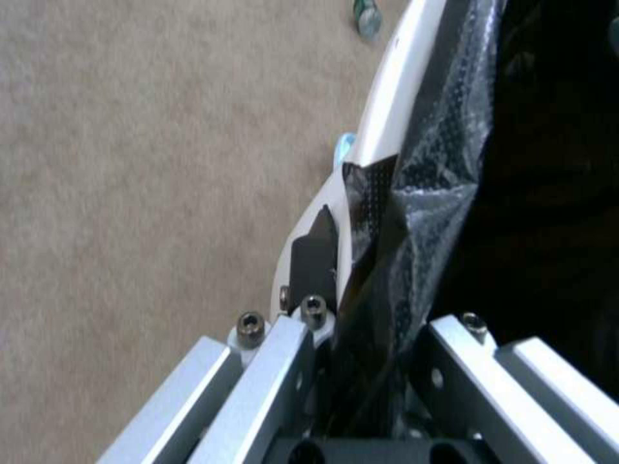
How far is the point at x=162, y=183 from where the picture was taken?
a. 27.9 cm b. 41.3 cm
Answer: b
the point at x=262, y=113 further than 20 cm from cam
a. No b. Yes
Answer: b
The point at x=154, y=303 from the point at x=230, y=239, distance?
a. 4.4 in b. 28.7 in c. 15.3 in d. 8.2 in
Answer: a
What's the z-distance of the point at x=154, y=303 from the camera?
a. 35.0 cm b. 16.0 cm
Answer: a
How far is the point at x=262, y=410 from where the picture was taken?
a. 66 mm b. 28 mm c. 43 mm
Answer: a
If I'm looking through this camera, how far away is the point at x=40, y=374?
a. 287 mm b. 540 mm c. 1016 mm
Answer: a
